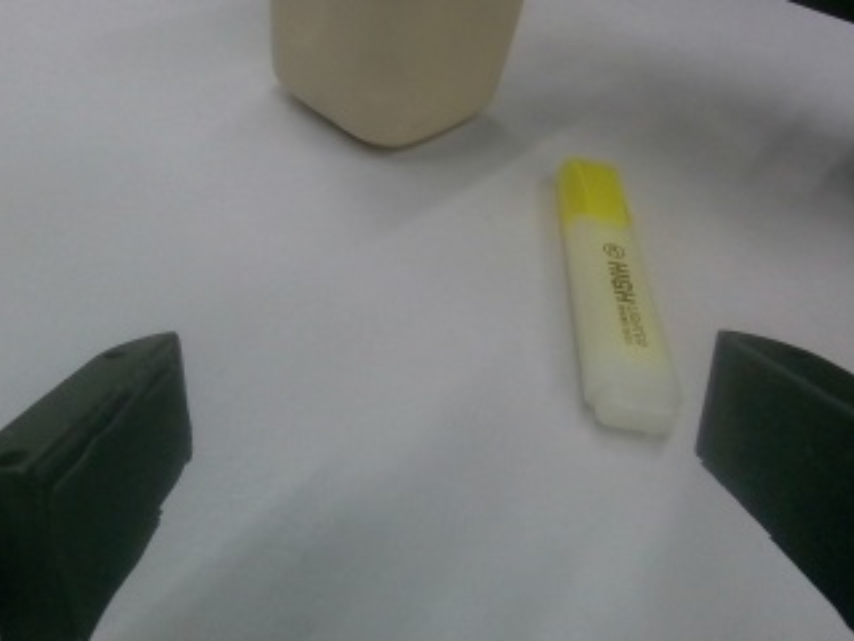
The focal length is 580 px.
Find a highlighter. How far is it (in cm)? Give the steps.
Location: (615, 313)
Opposite edges: (572, 304), (649, 292)
Size in the image = √((649 - 572)² + (304 - 292)²) = 78 px
Actual size ≈ 2.4 cm
Distance from the camera = focal length · actual size / size in the image = 580 · 2.4 / 78 = 17.8 cm
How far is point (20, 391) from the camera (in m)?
0.144
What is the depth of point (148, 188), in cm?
20.1
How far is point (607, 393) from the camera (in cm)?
15.3
